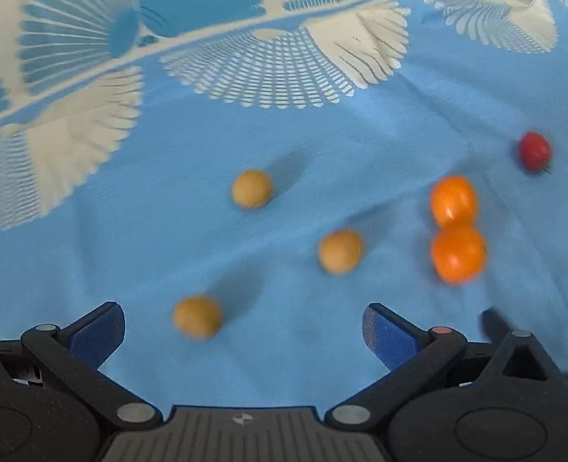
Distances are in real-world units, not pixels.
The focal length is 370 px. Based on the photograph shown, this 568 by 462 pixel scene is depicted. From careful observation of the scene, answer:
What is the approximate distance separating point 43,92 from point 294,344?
35.1cm

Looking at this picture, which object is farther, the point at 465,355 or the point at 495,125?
the point at 495,125

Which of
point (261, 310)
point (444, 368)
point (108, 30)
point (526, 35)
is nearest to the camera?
point (444, 368)

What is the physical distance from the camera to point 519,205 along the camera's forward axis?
238 mm

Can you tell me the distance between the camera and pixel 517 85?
29.8cm

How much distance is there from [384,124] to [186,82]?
185 mm

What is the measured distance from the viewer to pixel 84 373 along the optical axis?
0.070m

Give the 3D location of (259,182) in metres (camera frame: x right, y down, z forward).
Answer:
(-0.016, -0.032, 0.240)

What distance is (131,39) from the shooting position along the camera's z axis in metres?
0.321

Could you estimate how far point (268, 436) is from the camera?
5.7 cm

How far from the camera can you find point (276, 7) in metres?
0.353

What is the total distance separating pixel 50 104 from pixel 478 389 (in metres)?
0.403

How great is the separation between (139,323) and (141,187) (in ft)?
0.352

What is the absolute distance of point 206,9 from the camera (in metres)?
0.331

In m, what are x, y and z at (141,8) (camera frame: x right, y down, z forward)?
(-0.141, -0.228, 0.303)

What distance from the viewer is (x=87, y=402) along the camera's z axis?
0.060 metres

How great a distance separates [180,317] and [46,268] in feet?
0.416

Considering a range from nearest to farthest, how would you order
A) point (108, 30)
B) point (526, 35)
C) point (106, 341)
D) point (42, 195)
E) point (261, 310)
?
point (106, 341) → point (261, 310) → point (42, 195) → point (108, 30) → point (526, 35)

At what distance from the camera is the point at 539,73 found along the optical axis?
0.311 m

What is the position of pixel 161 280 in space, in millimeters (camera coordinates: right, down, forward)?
(-80, 33, 231)

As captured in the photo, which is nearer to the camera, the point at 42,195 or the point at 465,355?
the point at 465,355

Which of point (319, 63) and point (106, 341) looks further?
point (319, 63)

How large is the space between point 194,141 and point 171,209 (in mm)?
65
